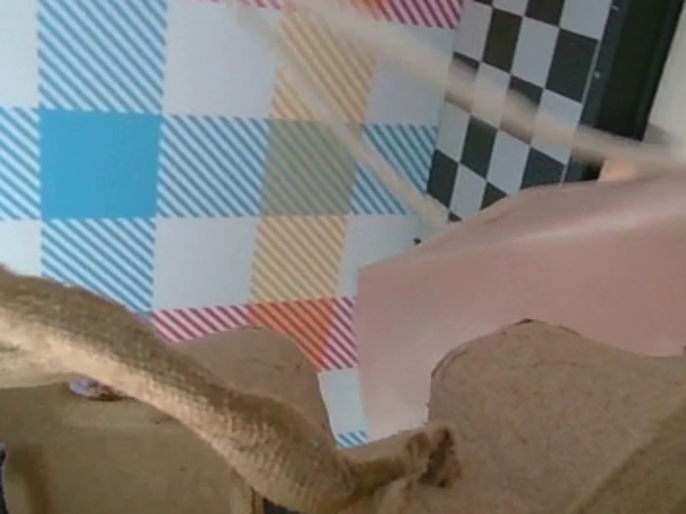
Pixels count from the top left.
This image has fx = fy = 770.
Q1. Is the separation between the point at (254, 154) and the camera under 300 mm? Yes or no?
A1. no

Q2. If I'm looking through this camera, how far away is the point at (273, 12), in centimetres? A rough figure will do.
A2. 60 cm

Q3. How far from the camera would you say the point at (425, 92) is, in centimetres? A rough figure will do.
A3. 68 cm

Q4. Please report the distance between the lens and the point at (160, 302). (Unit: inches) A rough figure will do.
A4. 26 in

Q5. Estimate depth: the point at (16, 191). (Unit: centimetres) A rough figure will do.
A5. 58 cm

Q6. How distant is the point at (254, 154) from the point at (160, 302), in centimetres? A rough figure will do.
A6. 15 cm

